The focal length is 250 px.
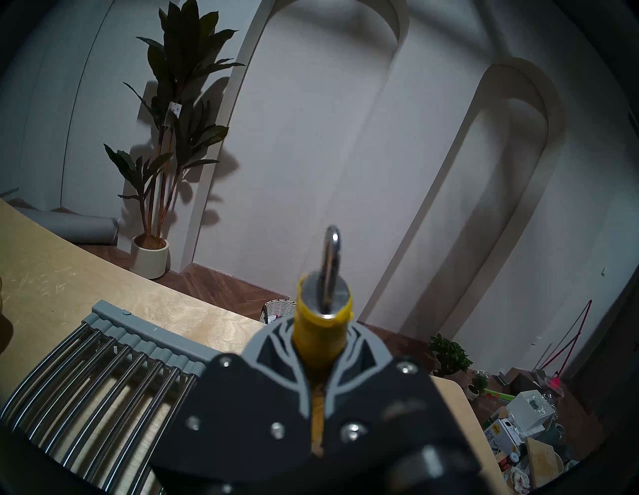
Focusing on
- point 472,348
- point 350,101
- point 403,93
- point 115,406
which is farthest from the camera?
point 472,348

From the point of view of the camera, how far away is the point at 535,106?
1.351 m

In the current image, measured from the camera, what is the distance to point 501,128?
1.423 meters

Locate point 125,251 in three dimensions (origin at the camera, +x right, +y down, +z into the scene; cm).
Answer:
(-130.4, 2.6, 152.3)

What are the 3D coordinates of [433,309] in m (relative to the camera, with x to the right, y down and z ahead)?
(0.949, 0.503, 1.897)

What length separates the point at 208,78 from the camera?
118.3 cm

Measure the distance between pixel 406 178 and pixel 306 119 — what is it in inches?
27.65

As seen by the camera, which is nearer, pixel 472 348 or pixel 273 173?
pixel 273 173

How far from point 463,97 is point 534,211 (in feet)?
2.931

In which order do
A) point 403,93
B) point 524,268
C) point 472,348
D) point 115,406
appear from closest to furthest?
point 115,406 → point 403,93 → point 524,268 → point 472,348

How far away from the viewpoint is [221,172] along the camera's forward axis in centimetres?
155.2

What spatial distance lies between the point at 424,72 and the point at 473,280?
4.941 ft

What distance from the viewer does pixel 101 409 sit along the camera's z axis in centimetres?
13.8

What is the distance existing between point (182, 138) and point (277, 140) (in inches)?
21.96

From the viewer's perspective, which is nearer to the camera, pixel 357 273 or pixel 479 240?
pixel 357 273

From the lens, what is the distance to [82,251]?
1.220 ft

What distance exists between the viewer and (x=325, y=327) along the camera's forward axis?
0.260 feet

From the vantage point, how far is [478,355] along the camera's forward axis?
1.821 metres

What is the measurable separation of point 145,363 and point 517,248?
2.012m

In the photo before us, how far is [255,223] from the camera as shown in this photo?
1.669 m

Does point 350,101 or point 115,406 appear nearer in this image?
point 115,406

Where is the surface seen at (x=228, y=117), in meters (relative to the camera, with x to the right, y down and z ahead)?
(-0.538, -0.798, 1.409)

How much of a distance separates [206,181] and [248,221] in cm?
37.3
